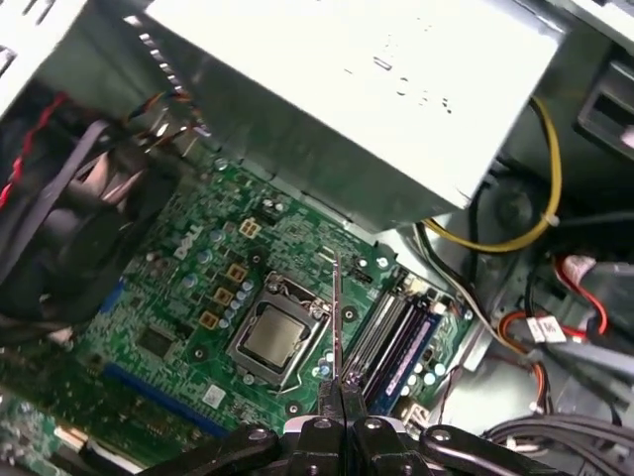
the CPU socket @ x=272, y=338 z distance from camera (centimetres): 26
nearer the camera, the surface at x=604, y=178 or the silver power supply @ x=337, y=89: silver power supply @ x=337, y=89
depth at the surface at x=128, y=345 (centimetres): 26
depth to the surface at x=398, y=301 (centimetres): 27
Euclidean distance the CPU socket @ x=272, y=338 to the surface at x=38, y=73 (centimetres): 19
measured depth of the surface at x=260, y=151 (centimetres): 24
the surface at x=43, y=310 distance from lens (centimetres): 17
